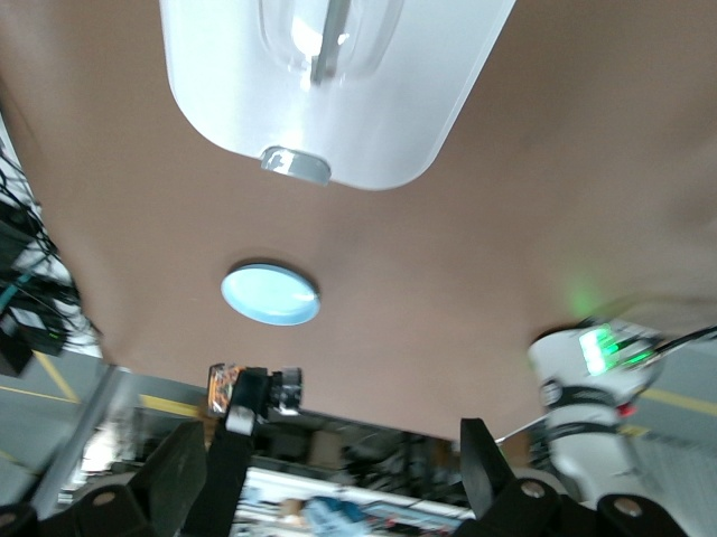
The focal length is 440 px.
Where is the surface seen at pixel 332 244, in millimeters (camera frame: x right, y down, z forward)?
(-49, -44, 739)

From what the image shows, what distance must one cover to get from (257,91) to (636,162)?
47.6 cm

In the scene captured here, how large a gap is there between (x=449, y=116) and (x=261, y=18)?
167mm

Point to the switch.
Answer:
[224,386]

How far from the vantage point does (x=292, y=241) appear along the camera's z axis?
74.2 centimetres

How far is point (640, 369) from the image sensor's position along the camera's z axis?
0.812 m

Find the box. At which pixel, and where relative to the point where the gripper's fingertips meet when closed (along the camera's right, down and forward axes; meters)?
(415,101), offset (0.056, -0.200, 0.194)

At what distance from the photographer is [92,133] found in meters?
0.608

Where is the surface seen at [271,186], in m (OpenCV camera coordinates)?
(-0.134, -0.126, 0.650)

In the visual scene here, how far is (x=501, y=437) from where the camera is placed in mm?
1368

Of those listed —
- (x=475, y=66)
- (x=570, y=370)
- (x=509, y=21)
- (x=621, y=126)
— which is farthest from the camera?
(x=570, y=370)

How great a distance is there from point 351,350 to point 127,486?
92.3 centimetres

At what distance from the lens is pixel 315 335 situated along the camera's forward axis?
0.985 metres

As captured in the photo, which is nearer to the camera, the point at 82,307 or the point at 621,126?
the point at 621,126

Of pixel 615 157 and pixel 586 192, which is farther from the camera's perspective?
pixel 586 192

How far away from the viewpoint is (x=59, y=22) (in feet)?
1.608

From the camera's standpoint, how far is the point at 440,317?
0.875 meters

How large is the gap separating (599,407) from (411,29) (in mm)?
727

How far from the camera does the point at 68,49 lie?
51.4cm
